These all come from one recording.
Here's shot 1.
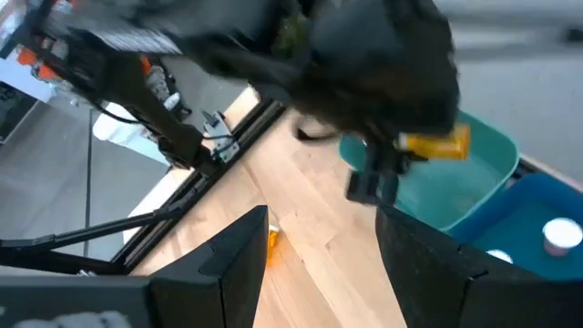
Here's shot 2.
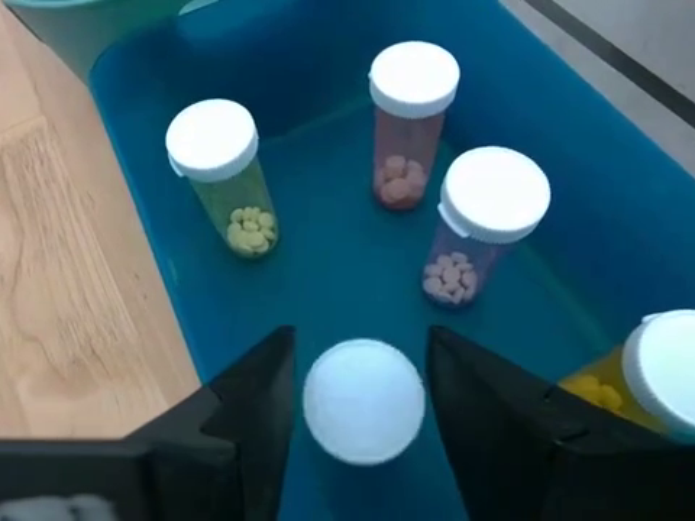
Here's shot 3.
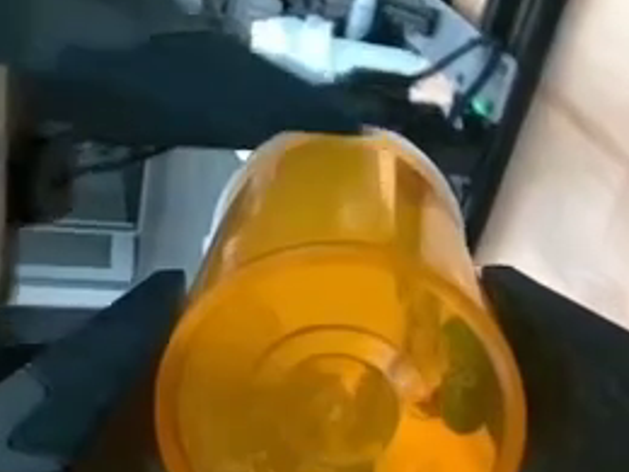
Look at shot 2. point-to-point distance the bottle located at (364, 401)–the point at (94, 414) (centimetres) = 11.3
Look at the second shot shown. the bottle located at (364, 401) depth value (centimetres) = 9.7
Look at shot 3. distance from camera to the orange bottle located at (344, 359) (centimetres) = 8.5
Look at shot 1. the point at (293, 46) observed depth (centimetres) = 19.6
